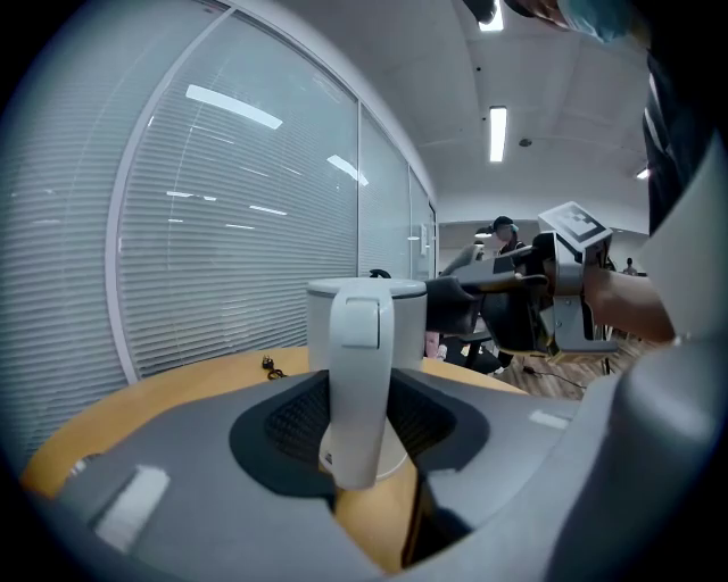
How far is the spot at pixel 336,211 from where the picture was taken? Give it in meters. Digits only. 0.902
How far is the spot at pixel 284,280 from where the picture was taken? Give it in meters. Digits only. 0.678
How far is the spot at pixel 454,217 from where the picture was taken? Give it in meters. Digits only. 3.713
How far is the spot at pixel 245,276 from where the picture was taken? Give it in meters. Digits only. 0.537
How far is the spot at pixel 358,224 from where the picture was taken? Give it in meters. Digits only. 1.084
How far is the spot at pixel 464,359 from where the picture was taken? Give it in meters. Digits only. 1.028
